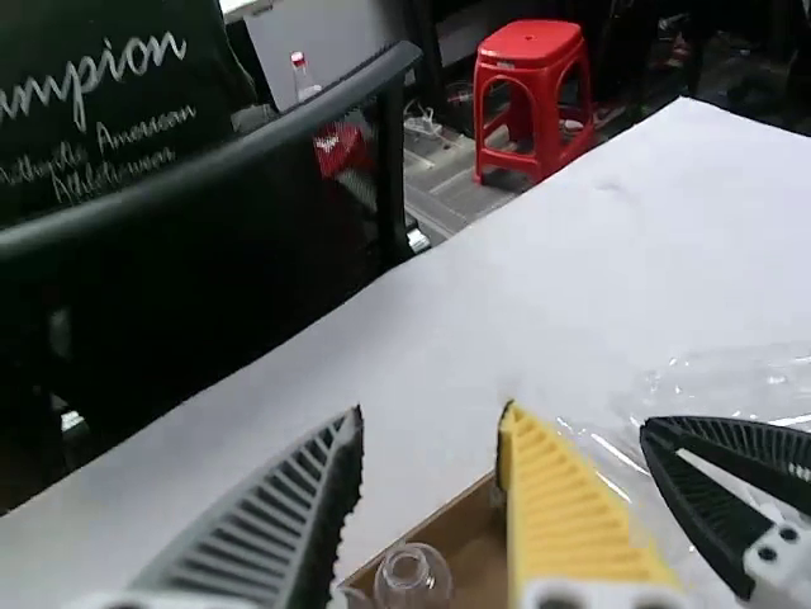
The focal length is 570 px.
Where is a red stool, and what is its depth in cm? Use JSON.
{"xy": [532, 83], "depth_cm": 157.9}
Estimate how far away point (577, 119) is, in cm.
190.9
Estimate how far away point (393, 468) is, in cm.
42.3
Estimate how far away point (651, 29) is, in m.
1.675
